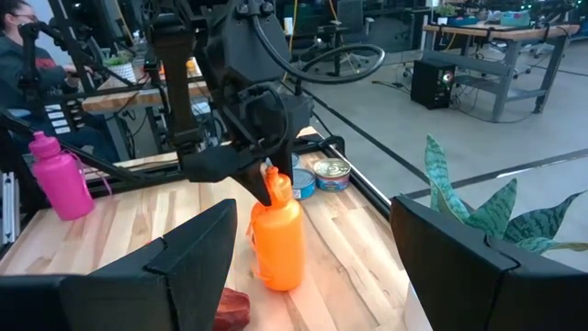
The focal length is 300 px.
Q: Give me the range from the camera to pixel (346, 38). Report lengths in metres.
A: 5.039 metres.
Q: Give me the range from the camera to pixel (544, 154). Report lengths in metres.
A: 2.457 metres.
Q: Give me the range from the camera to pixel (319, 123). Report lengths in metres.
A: 3.391 metres.
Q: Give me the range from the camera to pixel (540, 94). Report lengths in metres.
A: 3.113 metres.
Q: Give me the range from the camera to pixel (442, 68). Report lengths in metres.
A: 3.271 metres.
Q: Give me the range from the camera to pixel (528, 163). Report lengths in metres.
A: 2.347 metres.
